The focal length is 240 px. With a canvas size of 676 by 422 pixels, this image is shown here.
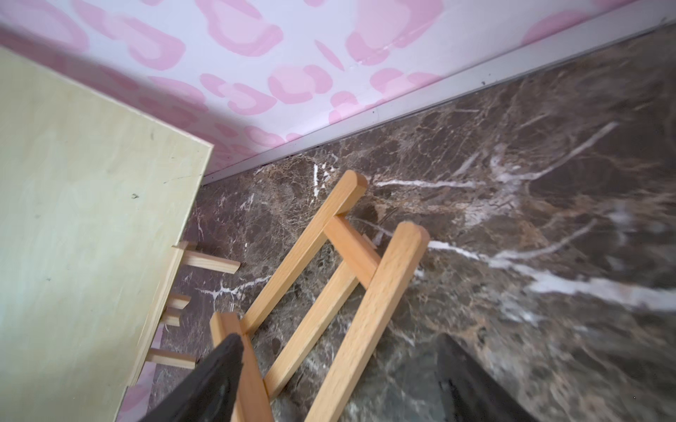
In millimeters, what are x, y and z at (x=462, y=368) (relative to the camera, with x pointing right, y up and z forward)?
(40, -46, 74)

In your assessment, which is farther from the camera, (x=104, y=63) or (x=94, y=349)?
(x=94, y=349)

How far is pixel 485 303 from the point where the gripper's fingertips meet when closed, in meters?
0.104

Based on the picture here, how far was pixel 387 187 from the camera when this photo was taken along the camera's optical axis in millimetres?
208

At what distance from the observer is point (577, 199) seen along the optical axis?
0.126 meters

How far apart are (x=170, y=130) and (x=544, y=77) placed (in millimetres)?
338

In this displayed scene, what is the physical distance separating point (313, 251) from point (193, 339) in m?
0.360

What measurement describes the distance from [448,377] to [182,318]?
548 millimetres

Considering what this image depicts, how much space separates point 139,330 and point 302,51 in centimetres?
39.8

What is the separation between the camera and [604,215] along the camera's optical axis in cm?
11.8

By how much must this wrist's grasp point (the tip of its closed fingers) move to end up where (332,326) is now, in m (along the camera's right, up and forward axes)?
(-0.003, -0.049, 0.126)

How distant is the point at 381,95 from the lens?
0.791ft

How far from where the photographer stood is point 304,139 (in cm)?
31.7

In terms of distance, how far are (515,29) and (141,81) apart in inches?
14.55

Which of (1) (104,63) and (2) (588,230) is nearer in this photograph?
(2) (588,230)

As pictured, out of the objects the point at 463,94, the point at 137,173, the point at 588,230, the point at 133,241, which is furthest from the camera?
the point at 133,241

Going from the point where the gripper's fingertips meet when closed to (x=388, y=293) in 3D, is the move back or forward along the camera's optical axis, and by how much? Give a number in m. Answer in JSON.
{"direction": "forward", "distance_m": 0.056}

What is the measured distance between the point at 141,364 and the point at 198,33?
1.330 ft

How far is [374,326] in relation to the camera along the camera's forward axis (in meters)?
0.155

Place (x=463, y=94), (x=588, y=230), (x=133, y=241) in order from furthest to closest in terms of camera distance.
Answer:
(x=133, y=241)
(x=463, y=94)
(x=588, y=230)

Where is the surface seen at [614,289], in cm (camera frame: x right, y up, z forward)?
(13.2, -3.4, 11.2)

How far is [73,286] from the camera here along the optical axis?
0.290 meters

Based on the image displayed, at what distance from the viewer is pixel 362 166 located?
0.233m

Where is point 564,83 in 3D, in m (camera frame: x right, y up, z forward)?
(0.135, 0.071, 0.139)

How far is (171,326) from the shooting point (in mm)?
519

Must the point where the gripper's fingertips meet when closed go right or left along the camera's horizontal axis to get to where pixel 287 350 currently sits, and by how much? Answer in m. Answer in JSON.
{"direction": "left", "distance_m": 0.048}

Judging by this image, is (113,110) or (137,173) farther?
(137,173)
